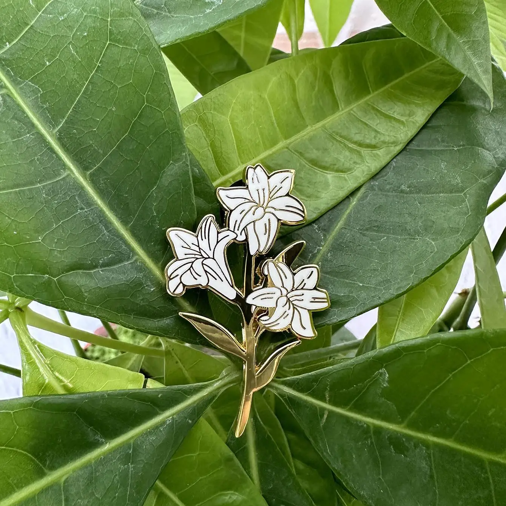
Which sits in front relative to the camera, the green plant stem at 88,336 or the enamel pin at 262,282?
enamel pin

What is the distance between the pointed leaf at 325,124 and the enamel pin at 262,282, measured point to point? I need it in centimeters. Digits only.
3

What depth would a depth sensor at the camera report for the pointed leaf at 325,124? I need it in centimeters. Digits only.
14

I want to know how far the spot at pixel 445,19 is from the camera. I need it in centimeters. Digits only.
13

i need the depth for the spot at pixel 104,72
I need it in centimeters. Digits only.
12

